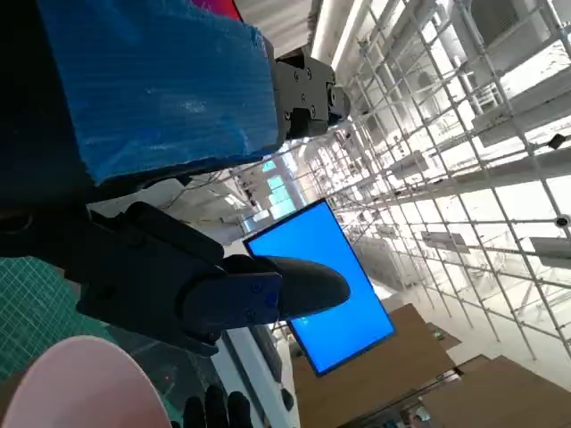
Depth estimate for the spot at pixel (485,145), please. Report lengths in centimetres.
About 304.5 centimetres.
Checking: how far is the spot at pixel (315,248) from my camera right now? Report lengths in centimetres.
About 134.1 centimetres.
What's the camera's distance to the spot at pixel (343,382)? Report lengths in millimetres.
About 3617 millimetres.
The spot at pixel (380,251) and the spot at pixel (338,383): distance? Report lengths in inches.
About 99.2 inches.
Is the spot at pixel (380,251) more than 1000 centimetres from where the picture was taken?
No.
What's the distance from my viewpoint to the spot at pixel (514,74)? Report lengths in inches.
About 104.6 inches.
